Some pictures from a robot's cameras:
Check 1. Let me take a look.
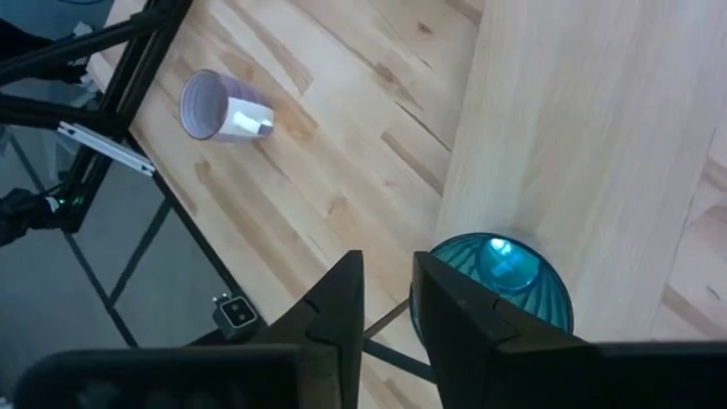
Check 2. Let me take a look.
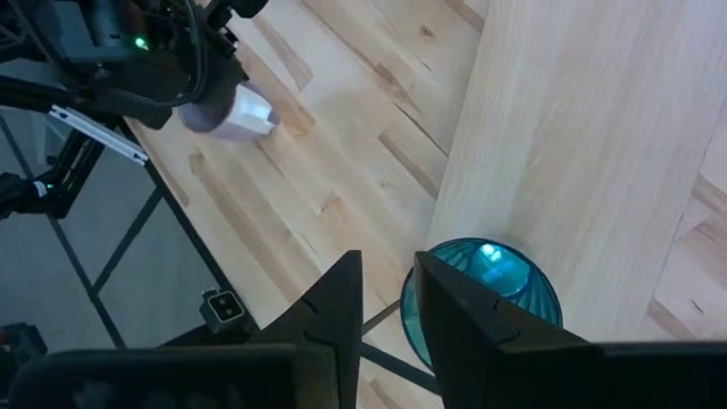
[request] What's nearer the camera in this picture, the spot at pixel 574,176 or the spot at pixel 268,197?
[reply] the spot at pixel 574,176
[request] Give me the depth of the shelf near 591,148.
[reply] 0.321 m
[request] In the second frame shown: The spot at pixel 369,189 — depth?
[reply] 0.460 m
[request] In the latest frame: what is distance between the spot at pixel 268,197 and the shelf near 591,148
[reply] 0.397 m
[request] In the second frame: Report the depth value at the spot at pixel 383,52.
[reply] 0.451 m
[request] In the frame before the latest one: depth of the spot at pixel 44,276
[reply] 2.037 m
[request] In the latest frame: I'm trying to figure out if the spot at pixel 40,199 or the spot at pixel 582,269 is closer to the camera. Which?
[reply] the spot at pixel 582,269
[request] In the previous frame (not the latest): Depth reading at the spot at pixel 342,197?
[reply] 0.483 m
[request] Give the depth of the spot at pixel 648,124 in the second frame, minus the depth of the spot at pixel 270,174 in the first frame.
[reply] -0.235 m
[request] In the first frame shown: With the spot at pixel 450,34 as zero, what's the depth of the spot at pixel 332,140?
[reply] 0.076 m
